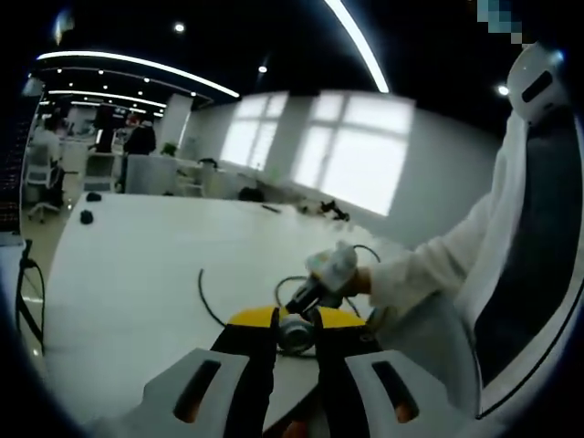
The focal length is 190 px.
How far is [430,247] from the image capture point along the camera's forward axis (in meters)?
0.284

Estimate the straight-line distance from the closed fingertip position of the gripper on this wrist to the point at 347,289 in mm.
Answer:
216

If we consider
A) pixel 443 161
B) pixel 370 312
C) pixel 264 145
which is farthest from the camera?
pixel 264 145

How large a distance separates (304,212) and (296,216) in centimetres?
21.6

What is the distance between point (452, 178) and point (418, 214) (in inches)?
25.66

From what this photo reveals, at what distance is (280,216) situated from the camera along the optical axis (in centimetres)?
140.1

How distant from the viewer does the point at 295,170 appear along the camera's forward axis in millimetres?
2922

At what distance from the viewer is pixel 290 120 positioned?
293.8cm

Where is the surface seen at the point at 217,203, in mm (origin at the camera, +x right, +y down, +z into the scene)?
(-514, -113, 1223)

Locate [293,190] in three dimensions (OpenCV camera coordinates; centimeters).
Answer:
(-1.1, -44.6, 288.2)

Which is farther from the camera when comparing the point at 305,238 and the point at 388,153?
the point at 388,153

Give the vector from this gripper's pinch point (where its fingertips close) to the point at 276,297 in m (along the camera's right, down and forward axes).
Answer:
(-0.053, 0.153, 0.382)

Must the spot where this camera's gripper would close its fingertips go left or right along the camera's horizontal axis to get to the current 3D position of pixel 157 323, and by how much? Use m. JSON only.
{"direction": "left", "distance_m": 0.265}

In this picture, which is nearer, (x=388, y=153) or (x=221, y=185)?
(x=388, y=153)

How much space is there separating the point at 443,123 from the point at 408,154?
704 millimetres

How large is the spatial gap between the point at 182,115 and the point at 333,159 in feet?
14.523

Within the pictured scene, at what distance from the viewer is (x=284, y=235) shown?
101.9 cm

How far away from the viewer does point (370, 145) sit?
2.277 m

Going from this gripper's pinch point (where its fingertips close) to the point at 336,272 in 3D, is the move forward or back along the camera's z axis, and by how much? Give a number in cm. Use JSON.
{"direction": "forward", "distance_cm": 17.0}

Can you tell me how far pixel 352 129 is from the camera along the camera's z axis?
7.855 ft

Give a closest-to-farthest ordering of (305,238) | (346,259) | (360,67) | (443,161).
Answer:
(346,259), (305,238), (443,161), (360,67)

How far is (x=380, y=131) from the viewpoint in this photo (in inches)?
85.94

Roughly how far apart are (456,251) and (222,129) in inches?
183.42

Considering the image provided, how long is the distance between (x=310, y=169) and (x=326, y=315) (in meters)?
2.811

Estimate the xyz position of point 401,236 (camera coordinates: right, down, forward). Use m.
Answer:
(1.328, 0.209, 2.108)

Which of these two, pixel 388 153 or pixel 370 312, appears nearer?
pixel 370 312

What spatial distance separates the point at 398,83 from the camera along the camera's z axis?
1.889 metres
